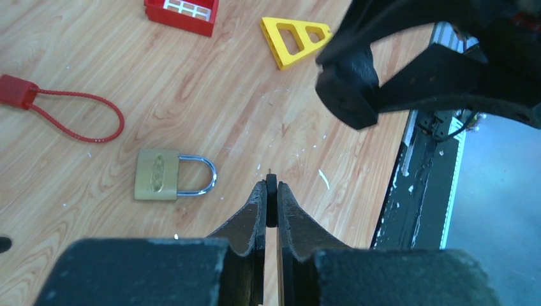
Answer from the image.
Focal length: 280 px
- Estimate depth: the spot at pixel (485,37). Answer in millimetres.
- 151 millimetres
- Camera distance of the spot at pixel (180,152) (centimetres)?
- 37.9 centimetres
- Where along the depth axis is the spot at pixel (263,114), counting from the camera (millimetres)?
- 436 millimetres
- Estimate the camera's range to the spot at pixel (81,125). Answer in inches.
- 13.8 inches
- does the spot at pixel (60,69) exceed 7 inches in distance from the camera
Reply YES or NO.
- YES
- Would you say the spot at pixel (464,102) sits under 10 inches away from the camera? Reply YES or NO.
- YES
